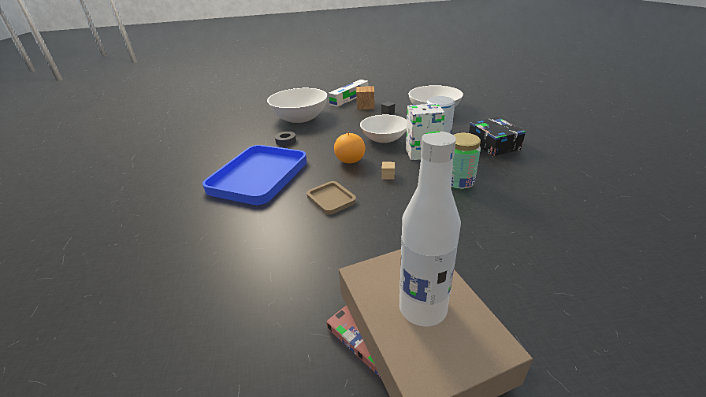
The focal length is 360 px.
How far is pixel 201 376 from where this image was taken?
461mm

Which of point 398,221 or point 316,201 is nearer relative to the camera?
point 398,221

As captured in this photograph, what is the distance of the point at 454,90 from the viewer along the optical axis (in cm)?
118.9

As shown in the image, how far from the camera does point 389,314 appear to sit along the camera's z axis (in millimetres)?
442

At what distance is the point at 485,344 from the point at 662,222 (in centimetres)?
51.5

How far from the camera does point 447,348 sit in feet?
1.313

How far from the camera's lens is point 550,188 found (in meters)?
0.773

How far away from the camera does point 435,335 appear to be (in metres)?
0.414

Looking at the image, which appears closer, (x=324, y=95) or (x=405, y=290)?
(x=405, y=290)

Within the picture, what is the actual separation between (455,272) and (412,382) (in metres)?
0.171

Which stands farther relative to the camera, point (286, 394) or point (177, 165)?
point (177, 165)

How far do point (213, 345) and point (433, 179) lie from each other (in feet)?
1.276

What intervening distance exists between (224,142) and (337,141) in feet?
1.266

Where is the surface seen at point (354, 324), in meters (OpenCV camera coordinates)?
(0.002, 0.176, 0.495)

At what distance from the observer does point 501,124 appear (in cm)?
94.0

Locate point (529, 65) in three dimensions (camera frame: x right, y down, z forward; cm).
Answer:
(77.3, -58.3, 156.1)

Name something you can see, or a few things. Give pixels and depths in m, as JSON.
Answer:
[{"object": "jar", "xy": [465, 161], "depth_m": 0.742}, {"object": "tray", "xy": [255, 174], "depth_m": 0.883}, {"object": "cube", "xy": [365, 98], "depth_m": 1.201}]

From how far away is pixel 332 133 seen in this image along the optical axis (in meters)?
1.071
